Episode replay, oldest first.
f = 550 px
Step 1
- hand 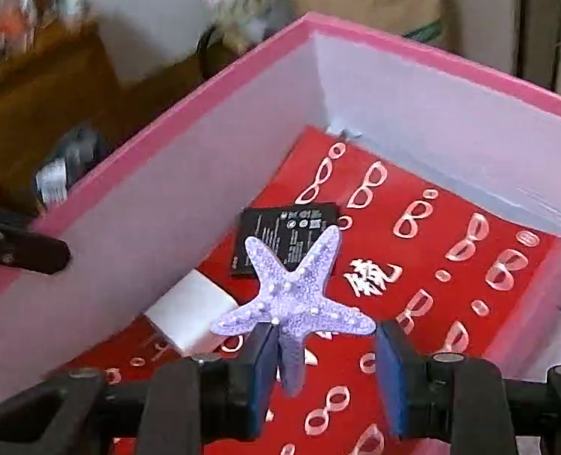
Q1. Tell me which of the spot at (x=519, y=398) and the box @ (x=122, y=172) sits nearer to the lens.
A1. spot at (x=519, y=398)

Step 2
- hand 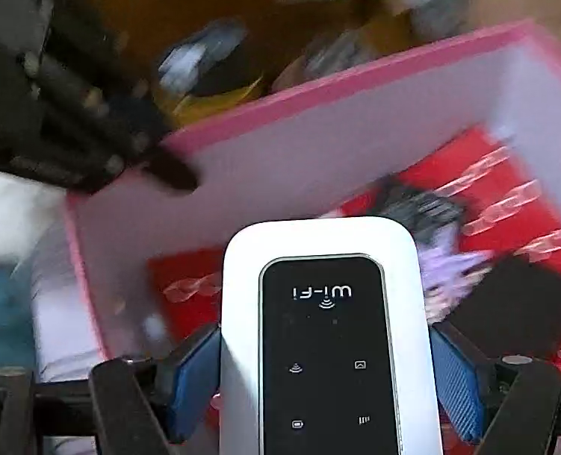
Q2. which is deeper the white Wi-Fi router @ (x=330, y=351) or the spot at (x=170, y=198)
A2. spot at (x=170, y=198)

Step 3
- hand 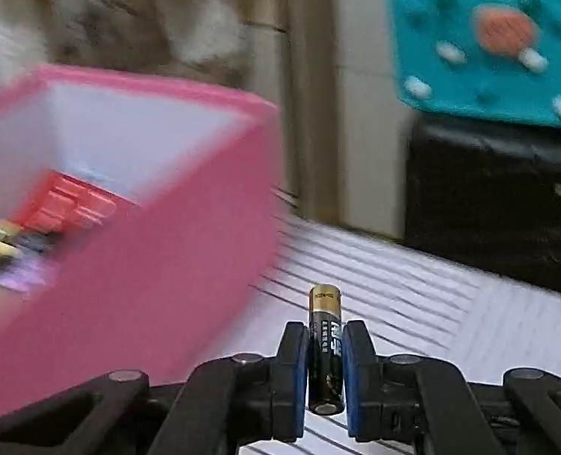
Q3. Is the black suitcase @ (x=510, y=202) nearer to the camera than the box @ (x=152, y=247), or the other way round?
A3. box

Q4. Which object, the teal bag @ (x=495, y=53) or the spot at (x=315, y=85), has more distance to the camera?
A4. spot at (x=315, y=85)

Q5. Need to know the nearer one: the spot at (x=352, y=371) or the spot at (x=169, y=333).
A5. spot at (x=352, y=371)

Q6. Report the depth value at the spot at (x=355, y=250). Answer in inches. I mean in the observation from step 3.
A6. 14.3

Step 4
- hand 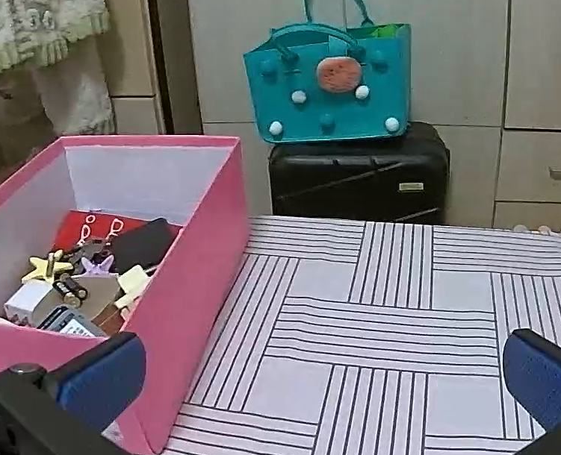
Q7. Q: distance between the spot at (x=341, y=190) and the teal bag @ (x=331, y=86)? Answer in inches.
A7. 8.1

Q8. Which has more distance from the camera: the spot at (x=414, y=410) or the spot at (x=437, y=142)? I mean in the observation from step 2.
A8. spot at (x=437, y=142)

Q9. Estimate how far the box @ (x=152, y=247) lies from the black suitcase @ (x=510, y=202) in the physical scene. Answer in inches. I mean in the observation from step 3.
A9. 26.7

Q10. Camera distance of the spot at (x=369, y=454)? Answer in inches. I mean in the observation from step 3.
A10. 9.5

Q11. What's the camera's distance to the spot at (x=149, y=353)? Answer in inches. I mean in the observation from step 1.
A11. 12.2

